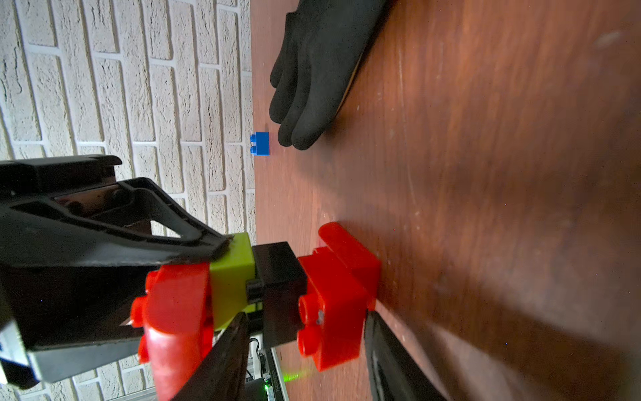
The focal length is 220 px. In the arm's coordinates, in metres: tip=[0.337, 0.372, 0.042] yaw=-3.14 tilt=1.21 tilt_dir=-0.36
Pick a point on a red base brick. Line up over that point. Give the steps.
Red base brick: pixel (333, 312)
Spot straight below the gripper: (310, 325)
Offset right in the picture ≈ 0.009 m
Offset up in the picture ≈ 0.009 m
Picture right, in the arm's axes = (cos(yaw), sin(yaw)) = (cos(-3.14), sin(-3.14)) = (-1.000, -0.002)
Picture up, in the arm's axes = (-sin(yaw), cos(yaw)) = (0.002, -1.000)
Move = offset right * picture right + offset up * picture up = 0.009 * (-1.000, -0.002) + 0.009 * (0.002, -1.000) = (-0.009, -0.009) m
Target = tip + move = (0.337, 0.372) + (-0.009, -0.009) = (0.328, 0.363) m
Length of the move = sqrt((-0.009)^2 + (-0.009)^2) = 0.013 m
Already lined up (within 0.02 m)? 0.013 < 0.02, so yes
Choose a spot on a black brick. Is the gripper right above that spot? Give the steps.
Black brick: pixel (277, 274)
Spot straight below the gripper: (310, 325)
Offset right in the picture ≈ -0.014 m
Offset up in the picture ≈ 0.016 m
Picture right, in the arm's axes = (cos(yaw), sin(yaw)) = (cos(-3.14), sin(-3.14)) = (-1.000, -0.002)
Picture up, in the arm's axes = (-sin(yaw), cos(yaw)) = (0.002, -1.000)
Move = offset right * picture right + offset up * picture up = -0.014 * (-1.000, -0.002) + 0.016 * (0.002, -1.000) = (0.014, -0.016) m
Target = tip + move = (0.337, 0.372) + (0.014, -0.016) = (0.351, 0.356) m
Length of the move = sqrt(0.014^2 + (-0.016)^2) = 0.021 m
Lined up (within 0.02 m)? 0.021 >= 0.02, so no
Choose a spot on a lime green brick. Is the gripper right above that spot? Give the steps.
Lime green brick: pixel (232, 274)
Spot straight below the gripper: (310, 325)
Offset right in the picture ≈ -0.028 m
Offset up in the picture ≈ 0.013 m
Picture right, in the arm's axes = (cos(yaw), sin(yaw)) = (cos(-3.14), sin(-3.14)) = (-1.000, -0.002)
Picture up, in the arm's axes = (-sin(yaw), cos(yaw)) = (0.002, -1.000)
Move = offset right * picture right + offset up * picture up = -0.028 * (-1.000, -0.002) + 0.013 * (0.002, -1.000) = (0.028, -0.013) m
Target = tip + move = (0.337, 0.372) + (0.028, -0.013) = (0.365, 0.359) m
Length of the move = sqrt(0.028^2 + (-0.013)^2) = 0.031 m
Lined up (within 0.02 m)? 0.031 >= 0.02, so no
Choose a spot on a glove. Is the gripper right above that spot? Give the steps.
Glove: pixel (319, 69)
Spot straight below the gripper: (310, 325)
Offset right in the picture ≈ -0.023 m, after correcting for the viewing angle (in raw pixels, the point is right of the landing spot)
Offset up in the picture ≈ 0.105 m
Picture right, in the arm's axes = (cos(yaw), sin(yaw)) = (cos(-3.14), sin(-3.14)) = (-1.000, -0.002)
Picture up, in the arm's axes = (-sin(yaw), cos(yaw)) = (0.002, -1.000)
Move = offset right * picture right + offset up * picture up = -0.023 * (-1.000, -0.002) + 0.105 * (0.002, -1.000) = (0.023, -0.105) m
Target = tip + move = (0.337, 0.372) + (0.023, -0.105) = (0.360, 0.267) m
Length of the move = sqrt(0.023^2 + (-0.105)^2) = 0.107 m
Lined up (within 0.02 m)? 0.107 >= 0.02, so no
